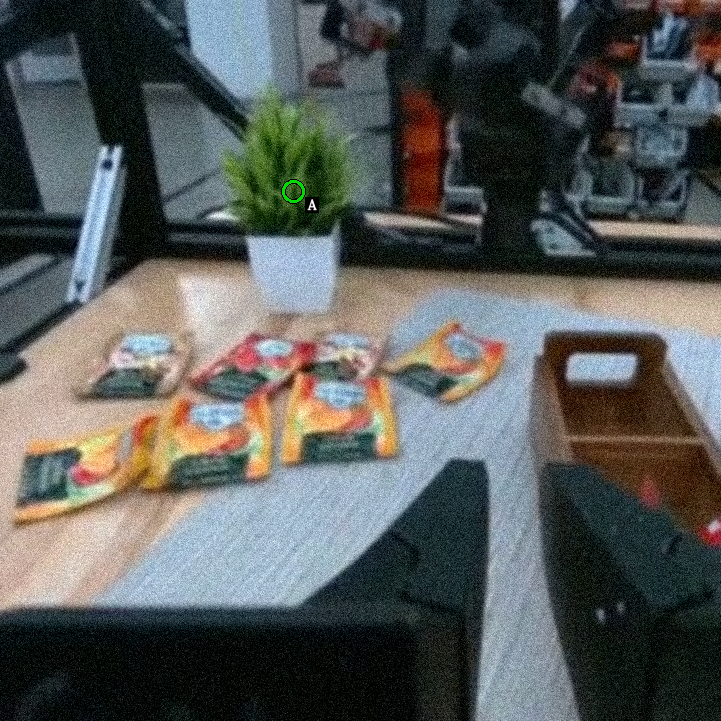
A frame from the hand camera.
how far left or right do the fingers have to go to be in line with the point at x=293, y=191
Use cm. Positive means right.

-13.1

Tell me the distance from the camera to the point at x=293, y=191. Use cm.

48.6

